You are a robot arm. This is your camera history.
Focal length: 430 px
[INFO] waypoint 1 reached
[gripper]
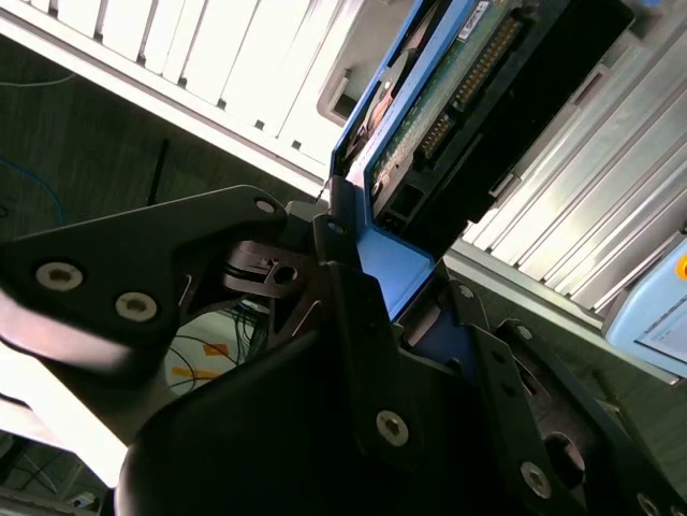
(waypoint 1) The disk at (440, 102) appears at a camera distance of 12.0 cm.
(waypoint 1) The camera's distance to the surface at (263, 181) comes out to 131.1 cm.
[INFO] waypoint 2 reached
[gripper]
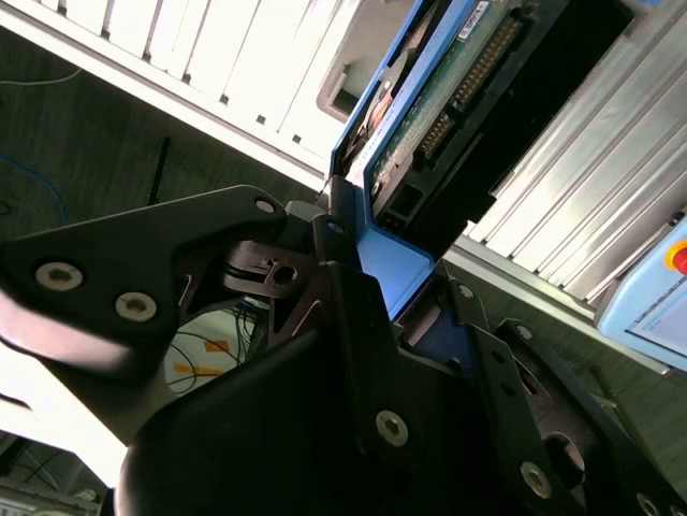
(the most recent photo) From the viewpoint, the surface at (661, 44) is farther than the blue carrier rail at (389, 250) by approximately 24.4 cm.
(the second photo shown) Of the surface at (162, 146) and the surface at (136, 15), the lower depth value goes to the surface at (136, 15).
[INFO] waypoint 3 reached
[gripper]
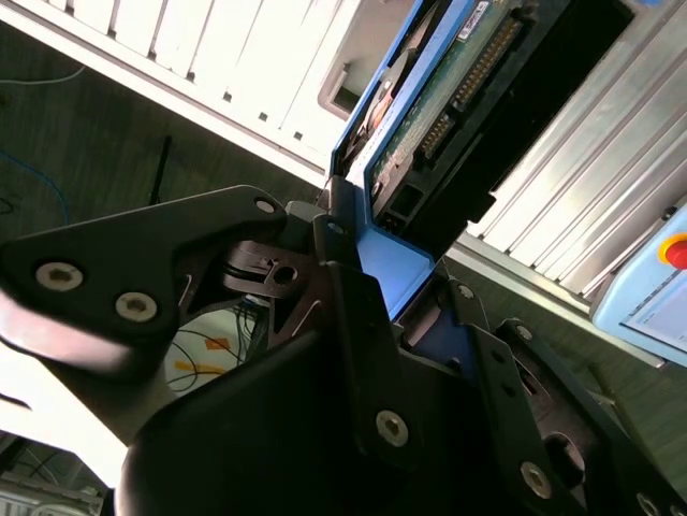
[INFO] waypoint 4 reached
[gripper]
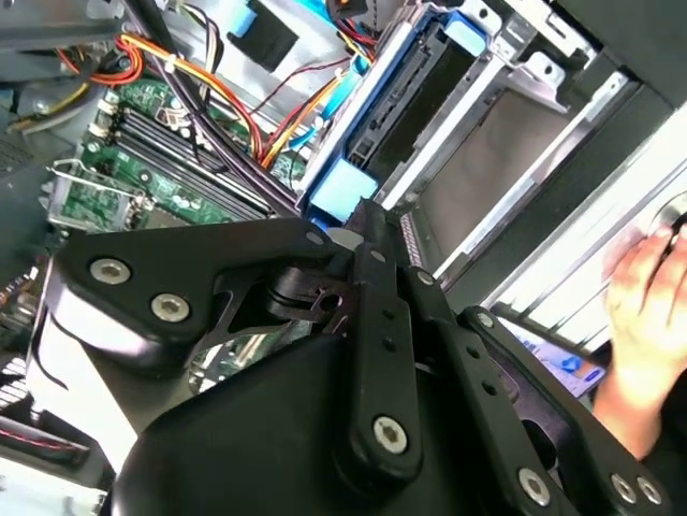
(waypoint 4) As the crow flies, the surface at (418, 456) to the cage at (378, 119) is 15.5 cm.
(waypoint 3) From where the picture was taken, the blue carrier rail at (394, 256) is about 12.9 cm away.
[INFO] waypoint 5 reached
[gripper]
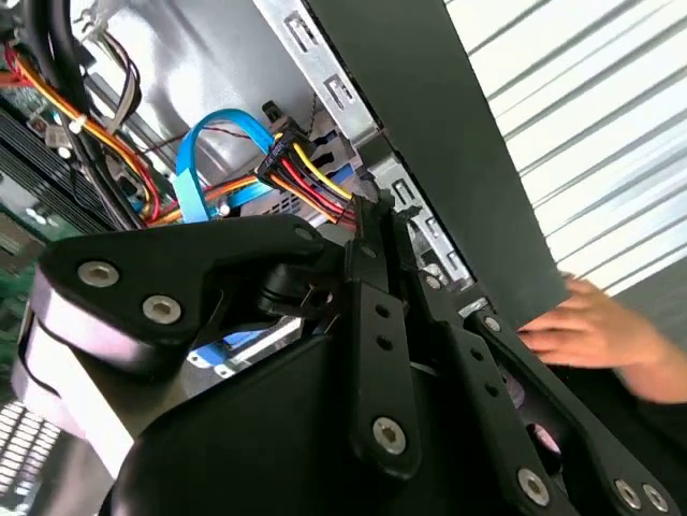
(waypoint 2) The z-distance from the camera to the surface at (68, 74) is 119.0 cm.
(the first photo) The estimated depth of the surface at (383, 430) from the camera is 6.6 cm.
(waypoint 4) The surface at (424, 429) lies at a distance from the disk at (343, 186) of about 13.9 cm.
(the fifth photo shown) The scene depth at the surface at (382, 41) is 13.4 cm.
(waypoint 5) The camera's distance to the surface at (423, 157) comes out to 15.8 cm.
